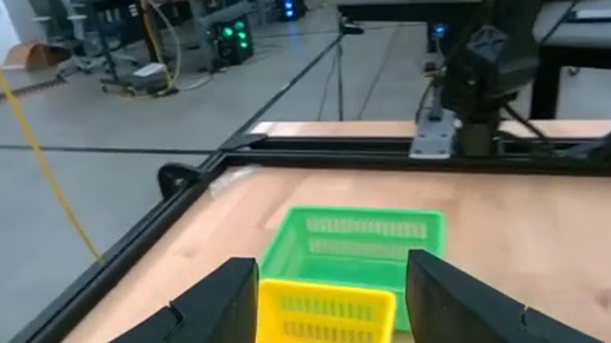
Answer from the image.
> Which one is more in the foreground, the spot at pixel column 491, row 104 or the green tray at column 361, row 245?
green tray at column 361, row 245
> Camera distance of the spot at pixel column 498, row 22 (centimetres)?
50.5
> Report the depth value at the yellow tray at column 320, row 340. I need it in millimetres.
364
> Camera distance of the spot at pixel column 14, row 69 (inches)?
224.3
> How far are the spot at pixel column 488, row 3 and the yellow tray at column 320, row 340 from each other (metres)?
0.404
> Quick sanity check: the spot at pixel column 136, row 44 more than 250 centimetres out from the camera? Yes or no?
yes
